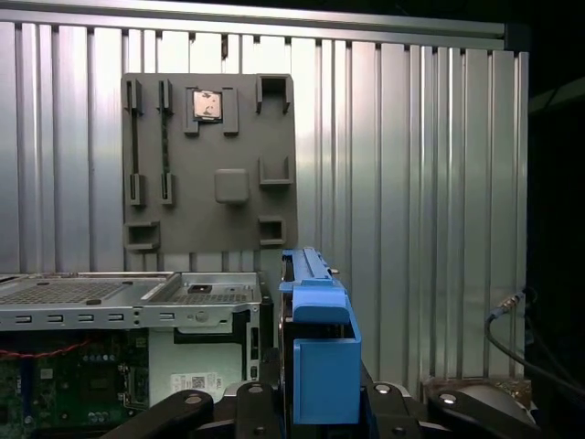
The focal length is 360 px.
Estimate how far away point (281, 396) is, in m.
0.111
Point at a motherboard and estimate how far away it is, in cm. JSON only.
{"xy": [71, 383], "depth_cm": 41.9}
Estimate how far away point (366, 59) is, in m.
0.473
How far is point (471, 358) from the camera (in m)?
0.497
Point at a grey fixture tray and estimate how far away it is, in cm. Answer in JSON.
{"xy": [210, 118], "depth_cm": 43.6}
